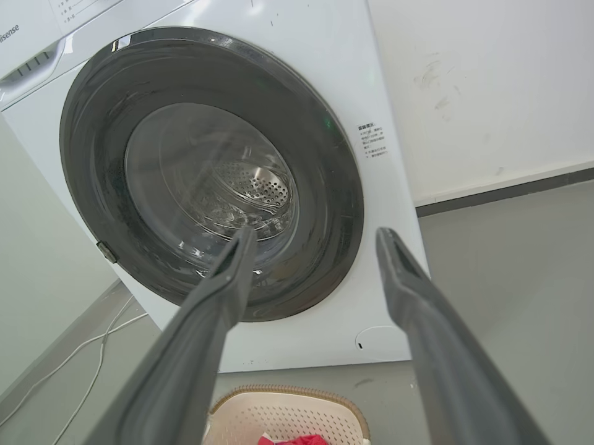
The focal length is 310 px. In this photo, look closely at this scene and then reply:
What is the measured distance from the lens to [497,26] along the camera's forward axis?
77.4 centimetres

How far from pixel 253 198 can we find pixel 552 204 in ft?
3.06

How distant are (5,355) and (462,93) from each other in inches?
66.77

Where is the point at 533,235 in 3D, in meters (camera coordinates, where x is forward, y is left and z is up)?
(0.822, -0.669, -0.038)

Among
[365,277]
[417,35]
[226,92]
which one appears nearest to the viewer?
[226,92]

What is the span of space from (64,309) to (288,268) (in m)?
1.17

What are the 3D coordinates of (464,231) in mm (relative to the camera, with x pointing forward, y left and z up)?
(946, -532, -29)

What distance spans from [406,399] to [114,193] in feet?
2.20

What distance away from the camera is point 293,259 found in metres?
0.52

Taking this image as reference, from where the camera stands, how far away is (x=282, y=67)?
34.8cm

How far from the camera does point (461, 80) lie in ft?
2.81

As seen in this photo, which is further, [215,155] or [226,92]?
[215,155]

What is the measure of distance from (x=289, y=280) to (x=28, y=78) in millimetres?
517

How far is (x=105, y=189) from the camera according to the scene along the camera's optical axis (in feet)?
1.73

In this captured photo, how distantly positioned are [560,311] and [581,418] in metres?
0.23

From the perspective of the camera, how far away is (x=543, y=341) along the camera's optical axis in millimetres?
582

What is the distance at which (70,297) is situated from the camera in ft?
4.12

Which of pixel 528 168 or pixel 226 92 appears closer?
pixel 226 92

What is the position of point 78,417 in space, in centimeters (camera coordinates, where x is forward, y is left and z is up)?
(89.7, 64.5, -57.6)

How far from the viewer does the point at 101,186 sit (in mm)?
521

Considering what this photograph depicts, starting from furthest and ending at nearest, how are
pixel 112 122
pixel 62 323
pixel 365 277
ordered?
pixel 62 323
pixel 365 277
pixel 112 122

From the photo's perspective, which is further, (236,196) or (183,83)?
(236,196)

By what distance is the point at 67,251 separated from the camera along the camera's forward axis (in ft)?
4.18
